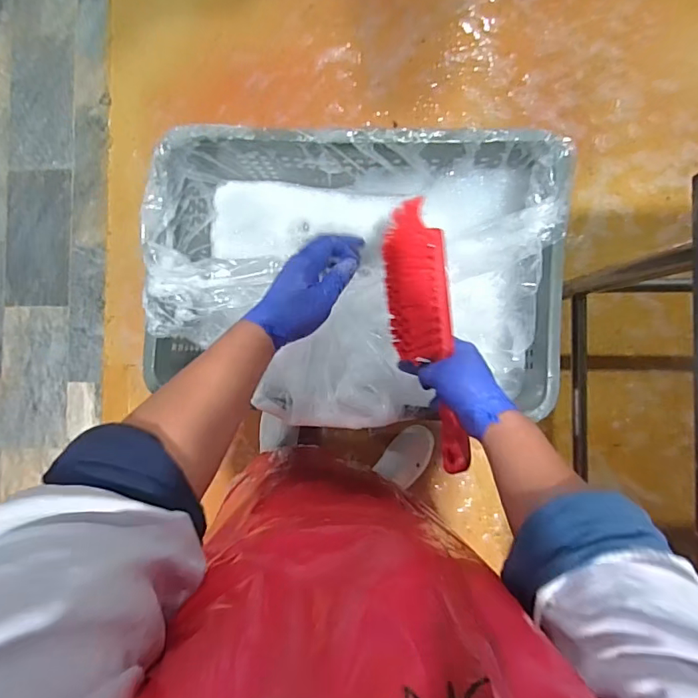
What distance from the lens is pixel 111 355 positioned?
138.7cm

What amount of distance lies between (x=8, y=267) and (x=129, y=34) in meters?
0.766

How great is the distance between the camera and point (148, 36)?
55.11 inches

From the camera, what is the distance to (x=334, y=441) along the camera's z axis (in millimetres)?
1368

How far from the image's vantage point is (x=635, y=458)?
4.414 feet

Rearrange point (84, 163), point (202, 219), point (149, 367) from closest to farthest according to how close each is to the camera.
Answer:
point (149, 367), point (202, 219), point (84, 163)

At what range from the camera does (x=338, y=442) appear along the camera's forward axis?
1.369 meters

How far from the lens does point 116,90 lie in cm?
139.6

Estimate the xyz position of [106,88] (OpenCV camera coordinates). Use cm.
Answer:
(-70.3, -75.5, 139.9)

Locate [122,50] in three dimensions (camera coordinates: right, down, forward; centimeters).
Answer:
(-65.9, -86.8, 140.3)

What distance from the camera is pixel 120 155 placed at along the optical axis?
1373 mm

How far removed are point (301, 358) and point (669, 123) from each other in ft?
4.304

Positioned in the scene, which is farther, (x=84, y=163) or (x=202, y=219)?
(x=84, y=163)

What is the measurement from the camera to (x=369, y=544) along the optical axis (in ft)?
1.263

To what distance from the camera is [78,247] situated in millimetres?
1401

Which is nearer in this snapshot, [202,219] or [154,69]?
[202,219]

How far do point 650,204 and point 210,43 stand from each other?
1.292 m

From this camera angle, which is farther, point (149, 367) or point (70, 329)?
point (70, 329)

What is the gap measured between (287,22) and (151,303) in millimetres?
1127

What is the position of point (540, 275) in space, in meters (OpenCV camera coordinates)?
(0.238, -0.091, 0.614)

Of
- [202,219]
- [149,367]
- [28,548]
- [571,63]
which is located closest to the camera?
[28,548]

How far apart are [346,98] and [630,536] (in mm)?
1298

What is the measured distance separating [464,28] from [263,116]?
0.594m
